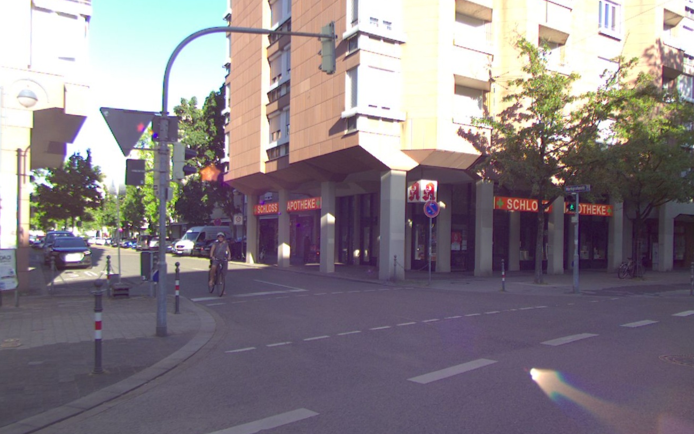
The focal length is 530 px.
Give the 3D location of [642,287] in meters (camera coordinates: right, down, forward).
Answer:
(10.26, 2.36, 18.59)

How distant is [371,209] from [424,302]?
728 inches

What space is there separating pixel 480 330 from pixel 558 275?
1378 cm

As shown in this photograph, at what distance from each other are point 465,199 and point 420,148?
13.2 metres

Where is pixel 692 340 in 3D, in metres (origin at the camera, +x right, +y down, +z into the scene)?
(5.15, 1.77, 7.96)

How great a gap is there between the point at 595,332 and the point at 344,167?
52.6 ft

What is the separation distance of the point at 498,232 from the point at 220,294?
1778 cm

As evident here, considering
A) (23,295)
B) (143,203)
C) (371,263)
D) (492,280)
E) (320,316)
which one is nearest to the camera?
(320,316)

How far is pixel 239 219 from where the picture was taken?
117 ft

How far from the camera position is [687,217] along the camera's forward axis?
3720 centimetres

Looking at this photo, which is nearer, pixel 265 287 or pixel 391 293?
pixel 391 293

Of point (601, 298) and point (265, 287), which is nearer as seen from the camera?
point (601, 298)

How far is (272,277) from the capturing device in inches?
811

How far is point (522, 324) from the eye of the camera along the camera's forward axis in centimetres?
954

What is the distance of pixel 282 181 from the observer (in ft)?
95.0

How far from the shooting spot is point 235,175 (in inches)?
1240

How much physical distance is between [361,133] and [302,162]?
17.3 ft

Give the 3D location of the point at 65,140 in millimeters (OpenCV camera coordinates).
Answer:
(-10734, -2787, 20156)

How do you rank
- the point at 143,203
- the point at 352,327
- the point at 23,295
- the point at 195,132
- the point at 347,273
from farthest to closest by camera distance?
the point at 143,203
the point at 195,132
the point at 347,273
the point at 23,295
the point at 352,327

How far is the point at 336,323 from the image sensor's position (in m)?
9.61

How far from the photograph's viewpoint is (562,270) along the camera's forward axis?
26.0 metres

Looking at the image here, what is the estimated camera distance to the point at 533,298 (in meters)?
14.5
